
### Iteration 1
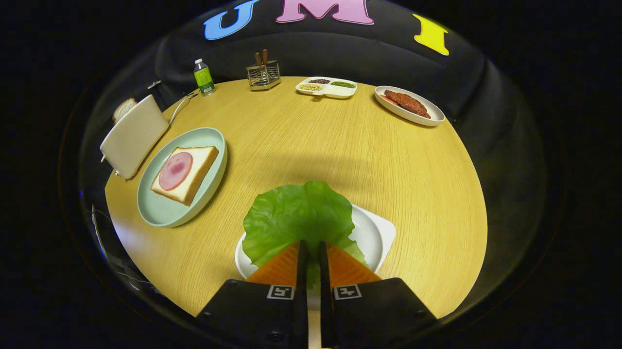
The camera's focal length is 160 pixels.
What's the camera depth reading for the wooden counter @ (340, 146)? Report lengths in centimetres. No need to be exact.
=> 25 cm
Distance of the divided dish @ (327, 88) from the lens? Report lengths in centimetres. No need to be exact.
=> 35 cm
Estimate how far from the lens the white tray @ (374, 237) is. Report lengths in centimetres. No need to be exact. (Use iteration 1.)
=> 15 cm
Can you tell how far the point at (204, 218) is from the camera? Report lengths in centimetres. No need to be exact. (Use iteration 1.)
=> 17 cm

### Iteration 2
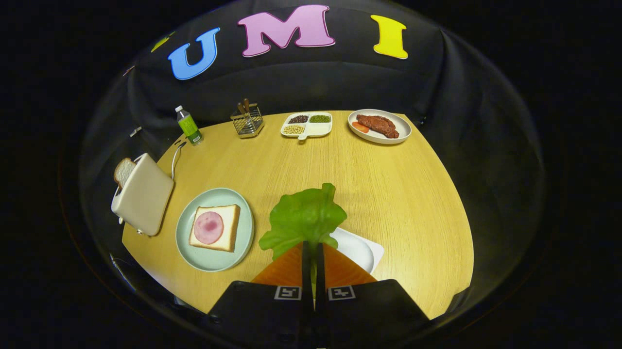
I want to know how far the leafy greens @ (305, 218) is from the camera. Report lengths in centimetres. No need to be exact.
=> 16 cm
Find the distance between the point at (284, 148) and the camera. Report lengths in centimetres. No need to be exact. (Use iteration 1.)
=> 24 cm

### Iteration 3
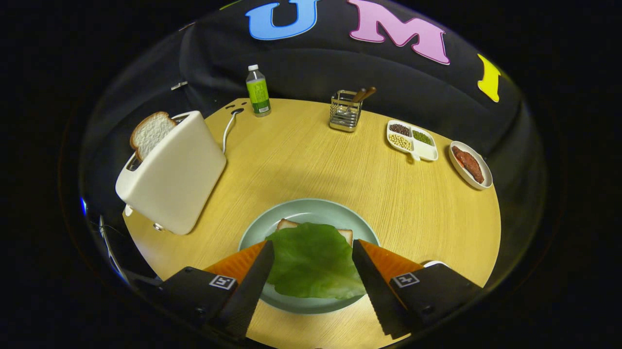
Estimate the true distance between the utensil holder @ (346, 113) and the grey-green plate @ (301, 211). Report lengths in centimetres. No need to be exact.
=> 30 cm
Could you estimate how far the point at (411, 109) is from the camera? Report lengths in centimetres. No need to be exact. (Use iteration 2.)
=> 60 cm
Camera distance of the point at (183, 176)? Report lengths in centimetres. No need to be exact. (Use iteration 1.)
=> 17 cm

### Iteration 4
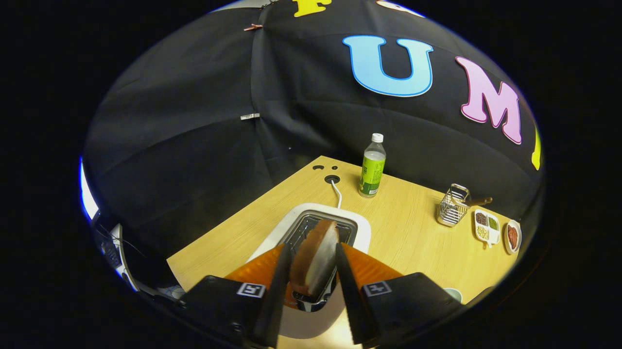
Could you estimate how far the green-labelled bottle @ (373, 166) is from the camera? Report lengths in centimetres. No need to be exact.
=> 41 cm
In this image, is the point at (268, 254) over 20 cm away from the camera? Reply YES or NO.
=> NO
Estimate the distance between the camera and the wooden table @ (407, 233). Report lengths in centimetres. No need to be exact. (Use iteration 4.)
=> 34 cm
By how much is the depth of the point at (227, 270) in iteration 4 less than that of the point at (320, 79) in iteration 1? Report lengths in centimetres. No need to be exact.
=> 13 cm
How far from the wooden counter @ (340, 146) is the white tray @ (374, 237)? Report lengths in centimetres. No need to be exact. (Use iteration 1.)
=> 16 cm
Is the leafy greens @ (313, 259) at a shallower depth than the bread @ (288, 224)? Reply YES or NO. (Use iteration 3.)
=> YES
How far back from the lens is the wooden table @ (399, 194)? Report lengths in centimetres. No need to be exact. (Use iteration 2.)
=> 29 cm
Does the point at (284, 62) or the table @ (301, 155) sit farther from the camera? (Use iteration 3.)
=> the point at (284, 62)
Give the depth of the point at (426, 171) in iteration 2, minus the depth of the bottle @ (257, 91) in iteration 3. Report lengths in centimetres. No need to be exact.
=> -7 cm
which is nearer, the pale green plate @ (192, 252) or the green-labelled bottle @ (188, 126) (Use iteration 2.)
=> the pale green plate
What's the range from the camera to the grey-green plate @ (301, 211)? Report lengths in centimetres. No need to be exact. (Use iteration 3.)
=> 25 cm
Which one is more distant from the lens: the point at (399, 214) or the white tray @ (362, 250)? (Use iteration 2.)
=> the point at (399, 214)
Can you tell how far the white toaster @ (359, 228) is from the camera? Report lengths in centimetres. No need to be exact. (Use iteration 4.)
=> 18 cm
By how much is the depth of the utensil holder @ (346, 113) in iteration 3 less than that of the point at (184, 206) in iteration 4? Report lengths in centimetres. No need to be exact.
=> 17 cm
